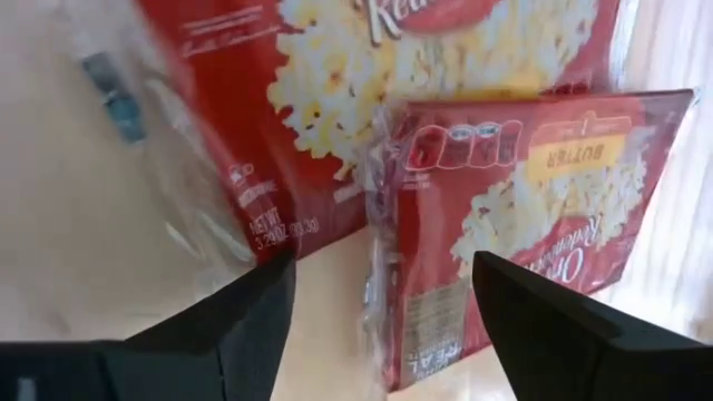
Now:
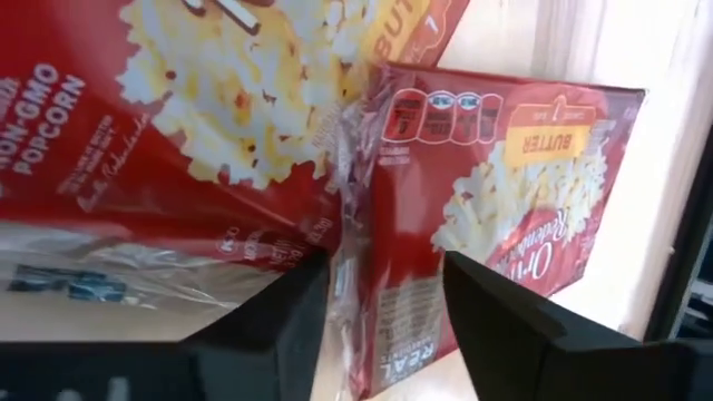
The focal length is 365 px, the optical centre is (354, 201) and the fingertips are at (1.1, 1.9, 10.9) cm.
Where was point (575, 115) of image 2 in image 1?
[607, 126]
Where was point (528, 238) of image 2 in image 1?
[556, 246]
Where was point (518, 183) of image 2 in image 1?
[543, 195]
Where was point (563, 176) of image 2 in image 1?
[594, 185]
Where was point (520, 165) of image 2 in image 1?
[545, 179]
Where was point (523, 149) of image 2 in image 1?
[547, 164]
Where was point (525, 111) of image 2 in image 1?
[549, 130]
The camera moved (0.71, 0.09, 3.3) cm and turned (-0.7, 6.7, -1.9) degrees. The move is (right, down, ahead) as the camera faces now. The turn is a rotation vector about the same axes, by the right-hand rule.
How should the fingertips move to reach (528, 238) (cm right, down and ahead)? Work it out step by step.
Same point in image 1: (556, 246)
Lens distortion: too large to triangulate
Estimated depth ~ 15.7 cm
Right of the camera = (x - centre x) * depth / focal length = (528 - 354) * 15.7 / 365 = 7.5 cm
Down from the camera = (y - centre y) * depth / focal length = (238 - 201) * 15.7 / 365 = 1.6 cm
From the fingertips = (right, down, depth) - fingertips = (7.5, 1.6, 15.7) - (1.1, 1.9, 10.9) = (6.4, -0.3, 4.8) cm
Would the fingertips close on that exact spot? no
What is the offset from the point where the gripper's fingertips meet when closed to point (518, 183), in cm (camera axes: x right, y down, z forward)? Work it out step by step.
Same point in image 1: (543, 195)
Lens distortion: small, but the parallax is too slight for a reliable depth
Estimated depth ~ 13.8 cm
Right of the camera = (x - centre x) * depth / focal length = (518 - 354) * 13.8 / 365 = 6.2 cm
Down from the camera = (y - centre y) * depth / focal length = (183 - 201) * 13.8 / 365 = -0.7 cm
From the fingertips = (right, down, depth) - fingertips = (6.2, -0.7, 13.8) - (1.1, 1.9, 10.9) = (5.1, -2.6, 2.9) cm
Would the fingertips close on that exact spot? no
